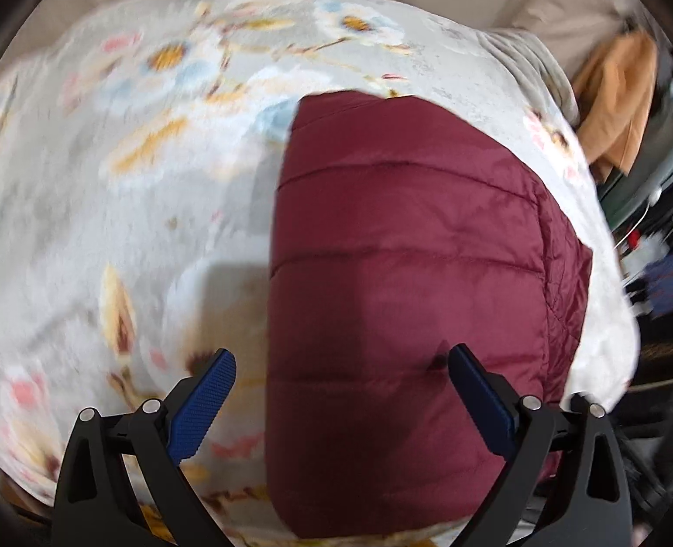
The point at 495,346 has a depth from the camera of 12.1 cm.
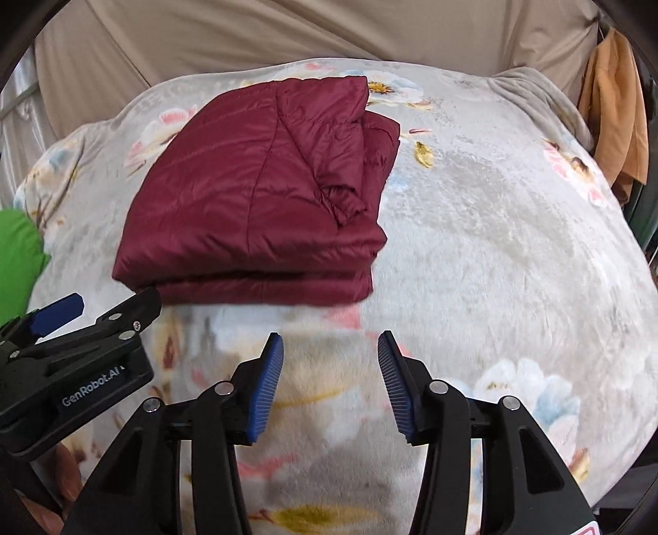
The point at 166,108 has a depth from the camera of 42.7 cm.
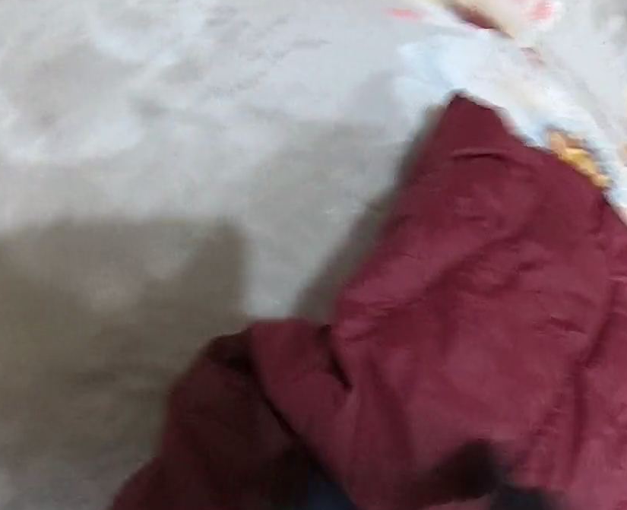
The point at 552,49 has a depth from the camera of 32.3 cm.
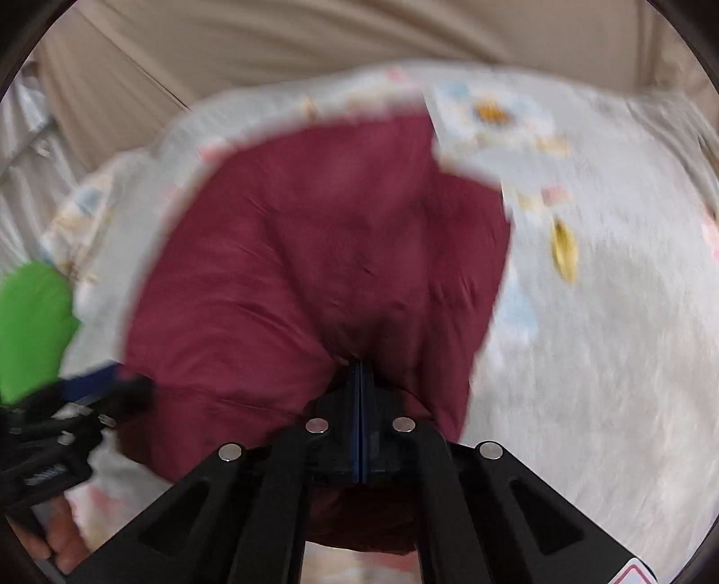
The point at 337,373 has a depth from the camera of 11.5 cm.
